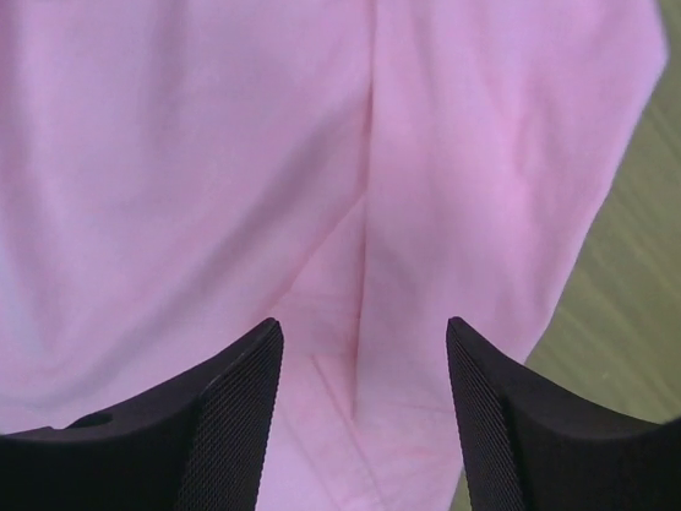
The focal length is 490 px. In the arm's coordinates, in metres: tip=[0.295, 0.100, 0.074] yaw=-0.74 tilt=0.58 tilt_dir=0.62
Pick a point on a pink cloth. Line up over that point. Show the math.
Pink cloth: at (357, 155)
Where the gripper would land: (349, 272)
Gap right in the image ≈ 0.004 m
Gap up in the image ≈ 0.048 m
Image right, in the arm's axes = (cos(yaw), sin(yaw)) = (cos(-0.74), sin(-0.74)) = (0.738, -0.674)
Image up, in the arm's axes = (-sin(yaw), cos(yaw)) = (0.674, 0.738)
Move = gap right × image right + gap up × image up = 0.004 × (0.738, -0.674) + 0.048 × (0.674, 0.738) = (0.035, 0.033) m
Target = tip + move = (0.295, 0.100) + (0.035, 0.033) = (0.330, 0.133) m
Length of the move = √(0.035² + 0.033²) = 0.048 m
Lined up already (within 0.02 m)? 0.048 ≥ 0.02, so no
